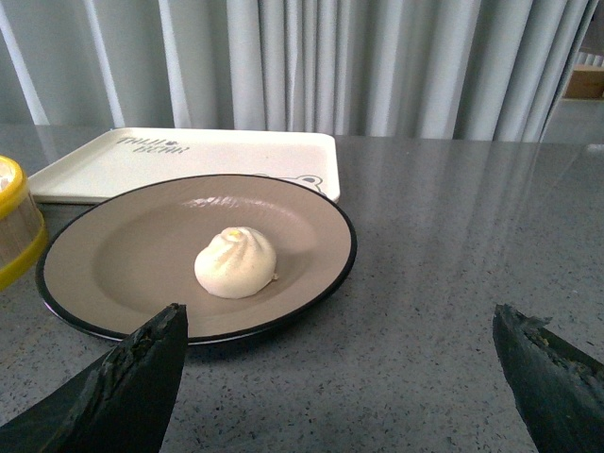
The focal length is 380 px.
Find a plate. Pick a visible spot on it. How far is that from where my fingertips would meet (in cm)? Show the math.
Where the fingertips would meet: pixel (332, 315), depth: about 10.0 cm
Plate: pixel (113, 256), depth: about 28.9 cm
Forward = object depth - fingertip depth = 28.9 - 10.0 = 18.9 cm
Right of the fingertips: about -15.4 cm
Down from the fingertips: about -0.3 cm
Straight-line distance = sqrt(forward^2 + right^2 + down^2) = sqrt(18.9^2 + (-15.4)^2 + (-0.3)^2) = 24.4 cm
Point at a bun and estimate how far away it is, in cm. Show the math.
Pixel: (236, 262)
Opposite edges: (205, 288), (268, 240)
Apparent size = sqrt((268 - 205)^2 + (288 - 240)^2) = 79 px
True size: about 5.5 cm
Distance from the camera = focal length * true size / apparent size = 380 * 5.5 / 79 = 26.5 cm
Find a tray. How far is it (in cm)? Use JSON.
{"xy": [218, 157], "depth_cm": 57.3}
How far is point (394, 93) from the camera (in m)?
0.656
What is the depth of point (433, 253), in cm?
35.7
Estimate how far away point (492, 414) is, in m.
0.213
